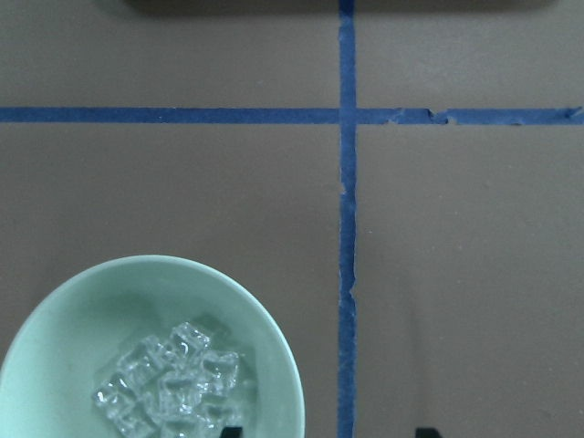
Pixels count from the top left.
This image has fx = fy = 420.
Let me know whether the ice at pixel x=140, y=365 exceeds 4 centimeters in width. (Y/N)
N

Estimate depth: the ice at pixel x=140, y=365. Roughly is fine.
23 centimeters

